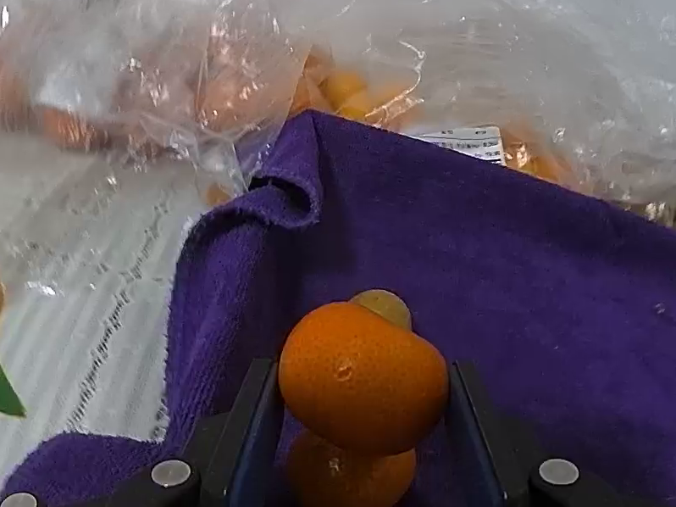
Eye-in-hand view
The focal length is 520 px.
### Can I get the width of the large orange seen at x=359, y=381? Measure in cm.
3.6 cm.

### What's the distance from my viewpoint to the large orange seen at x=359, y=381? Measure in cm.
10.1 cm.

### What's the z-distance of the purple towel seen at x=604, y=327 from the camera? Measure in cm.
23.6 cm.

